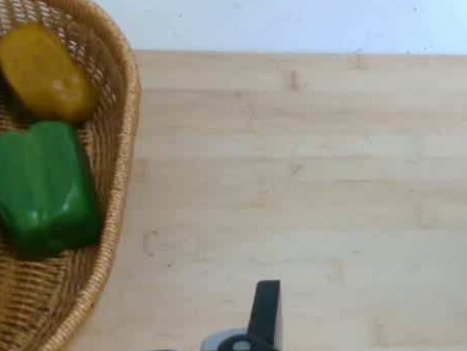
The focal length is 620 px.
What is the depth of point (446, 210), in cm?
51.5
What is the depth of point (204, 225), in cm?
48.0
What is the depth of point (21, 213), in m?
0.403
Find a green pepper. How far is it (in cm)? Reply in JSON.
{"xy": [41, 189], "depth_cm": 41.0}
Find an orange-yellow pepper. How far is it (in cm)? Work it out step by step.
Location: (43, 72)
Endpoints: (9, 30), (80, 121)
Size in pixels = √((80 - 9)² + (121 - 30)²) = 115 px
Actual size ≈ 8.8 cm
Distance from the camera = focal length · actual size / size in pixels = 620 · 8.8 / 115 = 47.4 cm
